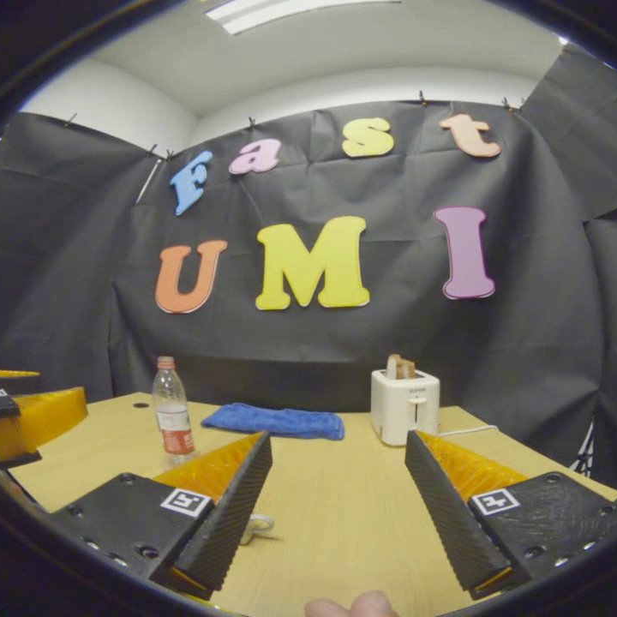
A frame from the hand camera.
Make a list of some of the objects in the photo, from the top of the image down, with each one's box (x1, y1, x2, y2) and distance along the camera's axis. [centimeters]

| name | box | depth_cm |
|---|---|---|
| colorful foam letter | [440, 114, 500, 158] | 71.2 |
| colorful foam letter | [342, 117, 394, 158] | 84.8 |
| colorful foam letter | [229, 139, 281, 175] | 94.0 |
| colorful foam letter | [171, 150, 213, 215] | 99.4 |
| colorful foam letter | [434, 207, 495, 299] | 68.9 |
| colorful foam letter | [255, 216, 369, 310] | 80.8 |
| colorful foam letter | [155, 240, 227, 314] | 88.2 |
| plastic bottle | [153, 356, 195, 468] | 35.7 |
| white toaster | [371, 369, 440, 446] | 52.0 |
| blue towel | [201, 403, 344, 440] | 64.6 |

